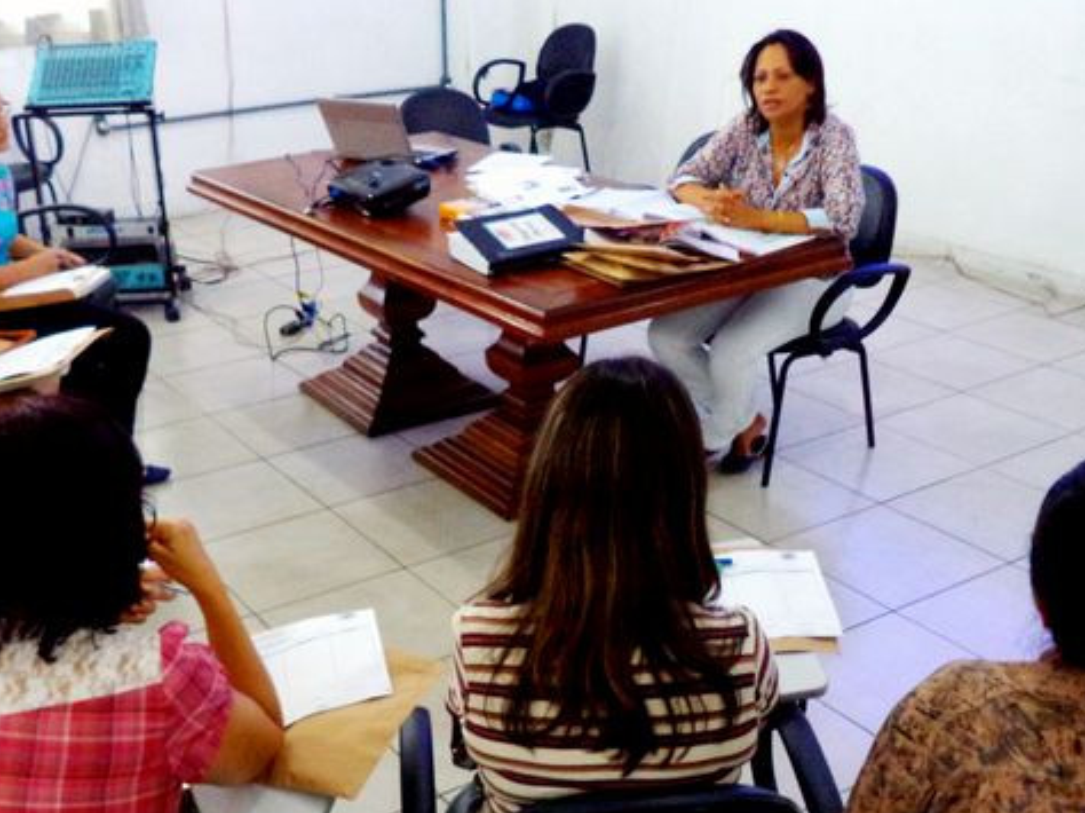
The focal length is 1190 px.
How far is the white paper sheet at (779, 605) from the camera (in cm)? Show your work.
Endpoints: (718, 600), (834, 600)
Real span: about 16.3 cm
Span in the image = 834 - 718 = 116 px
Distance = focal length * real span / span in the image = 1190 * 16.3 / 116 = 167.2 cm
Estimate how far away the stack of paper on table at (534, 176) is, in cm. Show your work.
Endpoints: (466, 179), (582, 179)
Real span: about 35.7 cm
Span in the image = 582 - 466 = 116 px
Distance = focal length * real span / span in the image = 1190 * 35.7 / 116 = 366.2 cm
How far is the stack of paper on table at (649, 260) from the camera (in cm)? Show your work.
Endpoints: (585, 237), (737, 262)
Real span: about 37.2 cm
Span in the image = sqrt((737 - 585)^2 + (262 - 237)^2) = 154 px
Distance = focal length * real span / span in the image = 1190 * 37.2 / 154 = 287.5 cm
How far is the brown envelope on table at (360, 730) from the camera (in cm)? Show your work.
Endpoints: (401, 650), (298, 792)
Real span: about 20.7 cm
Span in the image = sqrt((401 - 298)^2 + (792 - 650)^2) = 175 px
Distance = focal length * real span / span in the image = 1190 * 20.7 / 175 = 140.8 cm
